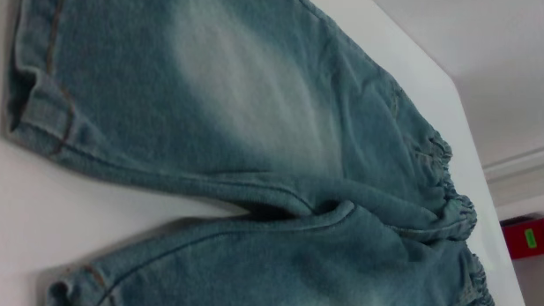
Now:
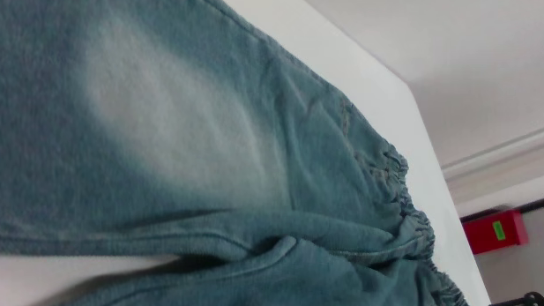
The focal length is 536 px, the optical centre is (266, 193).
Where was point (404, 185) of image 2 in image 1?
[447, 171]
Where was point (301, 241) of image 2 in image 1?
[359, 207]
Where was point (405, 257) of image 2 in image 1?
[448, 238]
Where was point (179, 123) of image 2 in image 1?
[250, 89]
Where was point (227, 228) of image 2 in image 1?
[297, 187]
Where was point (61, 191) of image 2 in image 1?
[156, 137]
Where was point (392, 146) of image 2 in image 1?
[438, 133]
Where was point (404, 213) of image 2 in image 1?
[447, 197]
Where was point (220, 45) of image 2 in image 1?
[285, 21]
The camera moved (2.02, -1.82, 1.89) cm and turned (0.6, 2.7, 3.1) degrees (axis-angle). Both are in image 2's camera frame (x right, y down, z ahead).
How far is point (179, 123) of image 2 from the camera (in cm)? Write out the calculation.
Match in image 1: (250, 89)
Lens distortion: small
Without the rotation = (250, 89) rotated by (-0.6, -2.7, -3.1) degrees = (219, 96)
Shift in x = 219 − 179 = 40 px
Pixels from centre = 219 − 266 = -47 px
Depth = (focal length × move right − pixels from centre × move ahead) / shift = (536 × 2.02 − (-47) × 1.89) / 40 = (1082.72 − (-88.83)) / 40 = 1171.55 / 40 = 29.3 cm
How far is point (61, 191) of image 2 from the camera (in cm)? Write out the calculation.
Match in image 1: (156, 137)
Lens distortion: small
Without the rotation = (156, 137) rotated by (-0.6, -2.7, -3.1) degrees = (127, 149)
Shift in x = 127 − 61 = 66 px
Pixels from centre = 127 − 266 = -139 px
Depth = (focal length × move right − pixels from centre × move ahead) / shift = (536 × 2.02 − (-139) × 1.89) / 66 = (1082.72 − (-262.71)) / 66 = 1345.43 / 66 = 20.4 cm
